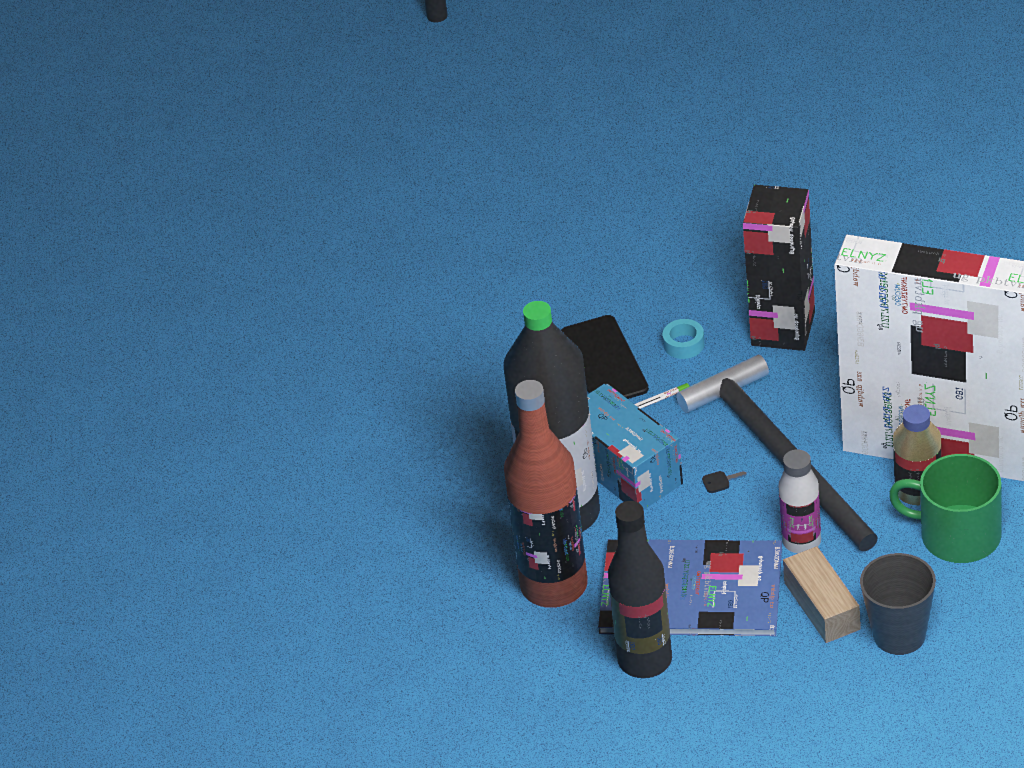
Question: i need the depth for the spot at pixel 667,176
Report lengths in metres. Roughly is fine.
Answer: Depth: 4.6 meters.

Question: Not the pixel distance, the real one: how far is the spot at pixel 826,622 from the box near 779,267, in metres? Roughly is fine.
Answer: Just about 0.5 meters.

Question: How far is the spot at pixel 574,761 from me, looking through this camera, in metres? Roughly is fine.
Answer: Roughly 3.9 meters from the viewpoint.

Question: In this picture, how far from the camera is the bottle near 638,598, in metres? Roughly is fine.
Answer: 3.9 meters from the camera.

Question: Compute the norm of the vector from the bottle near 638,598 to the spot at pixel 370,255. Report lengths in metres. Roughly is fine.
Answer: ~0.8 meters

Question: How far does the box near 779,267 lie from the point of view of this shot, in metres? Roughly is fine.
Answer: Depth: 4.3 meters.

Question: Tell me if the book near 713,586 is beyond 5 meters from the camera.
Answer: No

